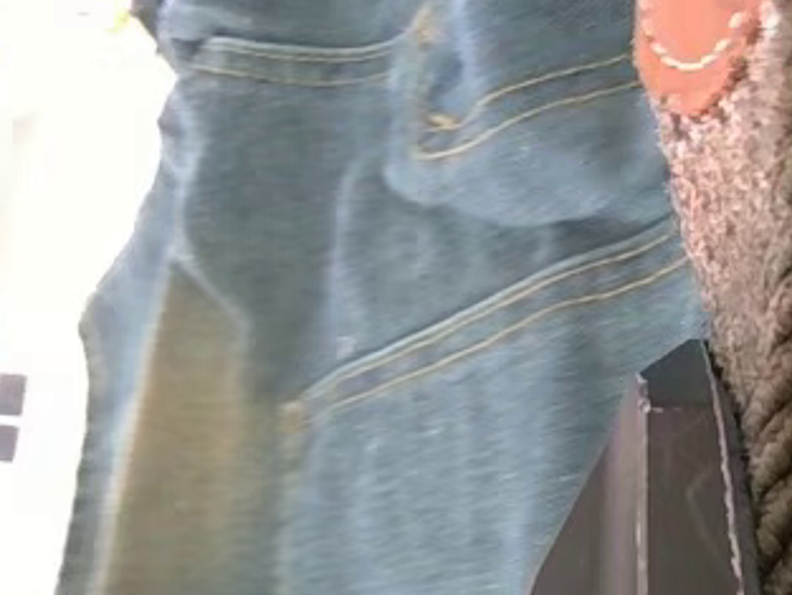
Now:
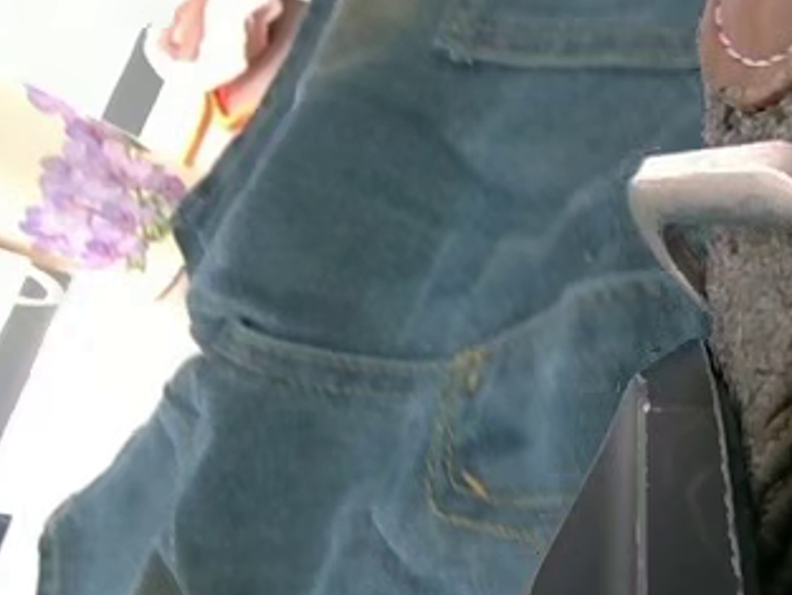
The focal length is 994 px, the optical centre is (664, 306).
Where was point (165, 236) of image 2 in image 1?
[128, 22]
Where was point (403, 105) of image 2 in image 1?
out of view
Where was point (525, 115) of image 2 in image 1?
out of view
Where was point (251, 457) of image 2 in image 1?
[252, 159]
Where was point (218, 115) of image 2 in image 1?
out of view
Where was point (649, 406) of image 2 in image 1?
on the gripper
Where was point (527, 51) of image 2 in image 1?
out of view
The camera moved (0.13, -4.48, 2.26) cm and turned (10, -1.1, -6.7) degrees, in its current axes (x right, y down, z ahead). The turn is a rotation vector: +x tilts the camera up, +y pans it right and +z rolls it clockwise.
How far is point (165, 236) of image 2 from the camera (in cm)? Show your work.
Match in image 1: (128, 22)
Lens distortion: too large to triangulate
Depth: about 43.2 cm
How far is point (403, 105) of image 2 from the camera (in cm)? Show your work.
Match in image 1: out of view, so can't triangulate
Depth: about 26.8 cm
